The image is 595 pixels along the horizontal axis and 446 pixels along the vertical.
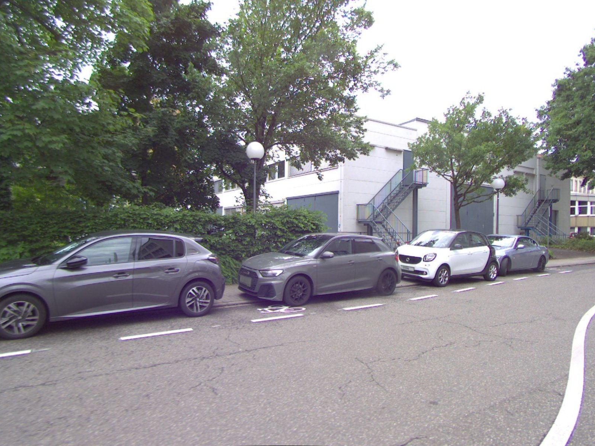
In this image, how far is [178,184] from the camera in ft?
44.8

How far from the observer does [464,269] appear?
10912mm

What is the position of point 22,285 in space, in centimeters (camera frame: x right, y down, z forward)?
(-378, 83, 490)

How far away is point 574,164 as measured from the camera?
89.8ft

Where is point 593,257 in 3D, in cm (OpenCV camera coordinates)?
(1608, 178, 2045)

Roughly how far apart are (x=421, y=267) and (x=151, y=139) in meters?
8.61

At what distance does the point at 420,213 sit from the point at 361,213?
5.68 meters

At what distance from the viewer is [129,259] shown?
577 cm

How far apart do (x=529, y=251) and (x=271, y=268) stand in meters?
11.7

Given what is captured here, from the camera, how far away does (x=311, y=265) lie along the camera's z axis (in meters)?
7.49

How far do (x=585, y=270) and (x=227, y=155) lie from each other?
13.8 m

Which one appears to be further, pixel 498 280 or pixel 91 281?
pixel 498 280

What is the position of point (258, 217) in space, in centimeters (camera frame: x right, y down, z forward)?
(-111, -13, 1028)

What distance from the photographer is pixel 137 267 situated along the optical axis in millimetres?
5762

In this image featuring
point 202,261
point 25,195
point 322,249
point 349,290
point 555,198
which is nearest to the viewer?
point 202,261

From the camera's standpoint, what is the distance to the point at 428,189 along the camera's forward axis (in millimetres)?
26154

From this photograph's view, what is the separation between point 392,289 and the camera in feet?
30.2

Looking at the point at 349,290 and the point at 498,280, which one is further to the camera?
the point at 498,280

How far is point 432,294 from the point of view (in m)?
8.59

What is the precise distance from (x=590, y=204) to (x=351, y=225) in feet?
136

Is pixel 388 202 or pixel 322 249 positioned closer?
pixel 322 249

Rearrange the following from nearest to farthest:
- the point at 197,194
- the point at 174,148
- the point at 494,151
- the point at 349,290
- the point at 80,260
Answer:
the point at 80,260 < the point at 349,290 < the point at 174,148 < the point at 197,194 < the point at 494,151

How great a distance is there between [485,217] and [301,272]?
1070 inches
